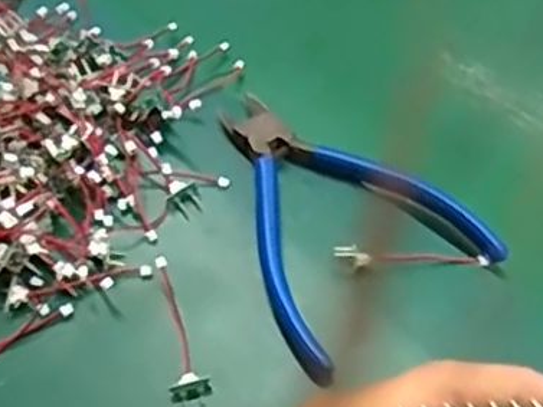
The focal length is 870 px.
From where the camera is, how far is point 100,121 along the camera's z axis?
410 millimetres

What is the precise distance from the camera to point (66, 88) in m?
0.41

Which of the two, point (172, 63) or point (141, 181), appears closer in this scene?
point (141, 181)

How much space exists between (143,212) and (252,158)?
5.6 cm

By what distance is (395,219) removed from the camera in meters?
0.41

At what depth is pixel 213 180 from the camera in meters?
0.40

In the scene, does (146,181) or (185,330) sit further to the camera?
(146,181)

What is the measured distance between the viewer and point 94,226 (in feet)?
1.26

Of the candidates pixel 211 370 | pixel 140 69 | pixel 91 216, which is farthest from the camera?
pixel 140 69

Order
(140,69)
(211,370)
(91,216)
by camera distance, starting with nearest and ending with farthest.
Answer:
1. (211,370)
2. (91,216)
3. (140,69)

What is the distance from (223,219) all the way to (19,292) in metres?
0.09

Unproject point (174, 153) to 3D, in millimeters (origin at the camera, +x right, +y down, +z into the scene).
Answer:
(-46, -24, 420)

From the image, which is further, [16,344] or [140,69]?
[140,69]

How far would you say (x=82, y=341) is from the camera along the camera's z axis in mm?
363

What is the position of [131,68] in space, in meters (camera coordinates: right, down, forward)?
(-0.068, -0.066, 0.428)

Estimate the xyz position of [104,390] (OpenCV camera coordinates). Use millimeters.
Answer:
(-66, 75, 349)

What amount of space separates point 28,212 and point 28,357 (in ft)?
0.21

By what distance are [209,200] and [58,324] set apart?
86 mm

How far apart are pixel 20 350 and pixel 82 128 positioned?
4.04 inches

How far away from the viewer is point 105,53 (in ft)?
1.42

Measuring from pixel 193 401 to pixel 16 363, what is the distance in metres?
0.08

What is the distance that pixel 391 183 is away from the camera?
40.1cm

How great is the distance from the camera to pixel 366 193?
1.336 feet
